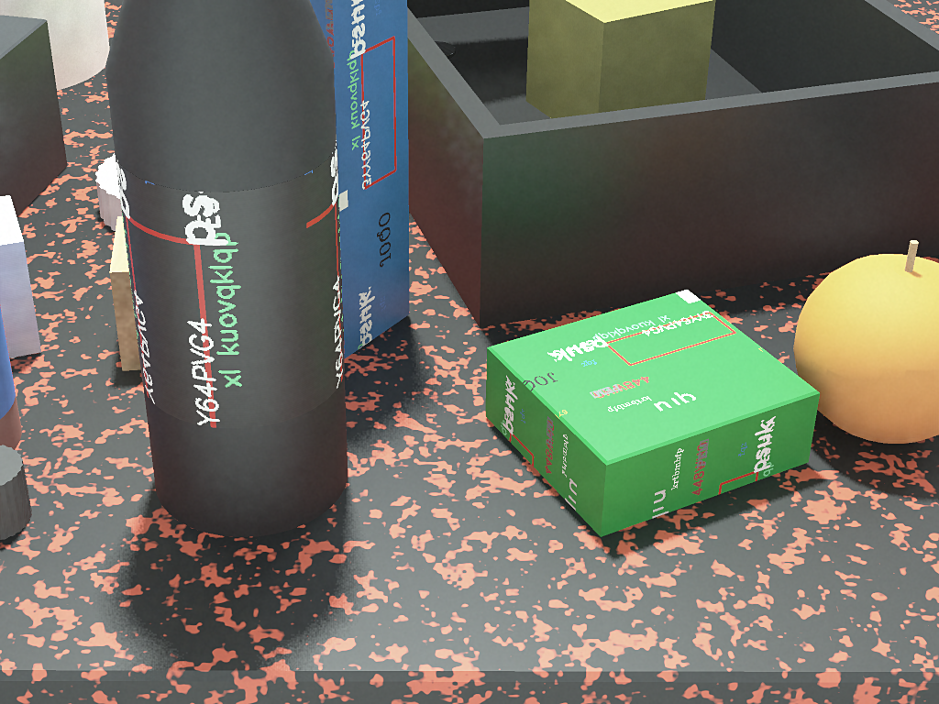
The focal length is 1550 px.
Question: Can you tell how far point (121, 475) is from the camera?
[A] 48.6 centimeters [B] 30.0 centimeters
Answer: A

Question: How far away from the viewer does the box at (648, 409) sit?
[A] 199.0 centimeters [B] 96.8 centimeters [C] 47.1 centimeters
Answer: C

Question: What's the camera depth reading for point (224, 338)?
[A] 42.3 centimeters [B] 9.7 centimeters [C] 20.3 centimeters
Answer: A

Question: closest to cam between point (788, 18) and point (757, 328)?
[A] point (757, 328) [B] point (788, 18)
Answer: A

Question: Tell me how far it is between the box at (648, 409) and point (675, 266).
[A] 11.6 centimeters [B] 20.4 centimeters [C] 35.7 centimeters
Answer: A

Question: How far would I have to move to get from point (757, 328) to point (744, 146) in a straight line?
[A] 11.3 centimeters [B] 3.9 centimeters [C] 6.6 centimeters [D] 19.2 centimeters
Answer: C

